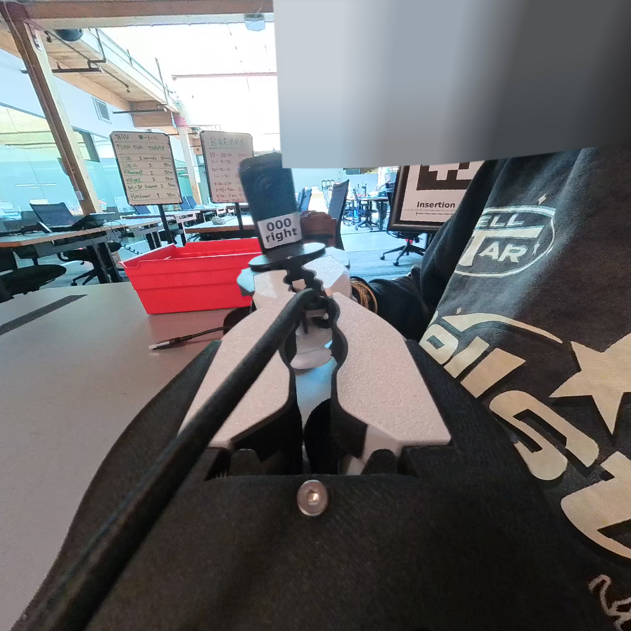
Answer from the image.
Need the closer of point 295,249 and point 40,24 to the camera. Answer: point 295,249
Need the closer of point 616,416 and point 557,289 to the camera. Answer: point 616,416
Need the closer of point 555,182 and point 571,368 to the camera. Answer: point 571,368
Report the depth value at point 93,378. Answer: 319 mm
